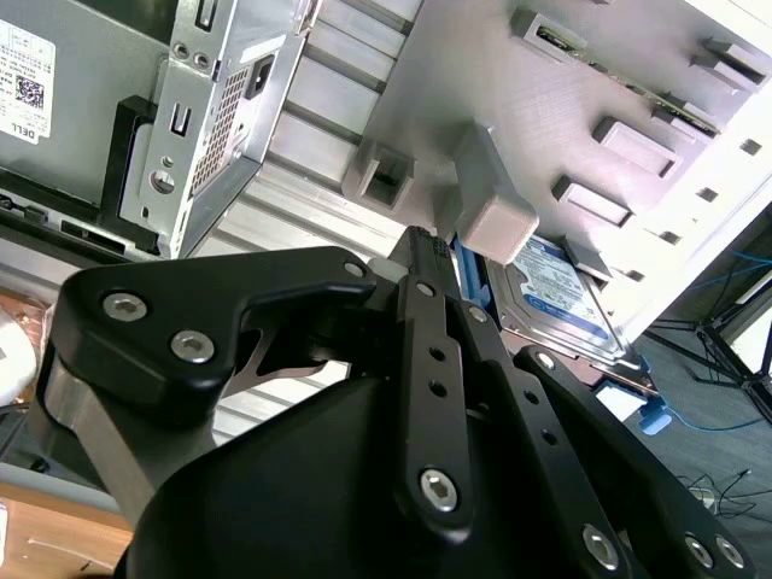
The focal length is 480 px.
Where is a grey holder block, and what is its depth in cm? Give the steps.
Pixel: (612, 133)
Endpoints: (598, 126), (676, 170)
Size in the image = √((676 − 598)² + (170 − 126)²) = 90 px
Real size ≈ 6.3 cm
Distance = focal length × real size / size in the image = 480 × 6.3 / 90 = 33.6 cm
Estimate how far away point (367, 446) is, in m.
0.075
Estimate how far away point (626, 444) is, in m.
0.097
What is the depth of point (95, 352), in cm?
6.9
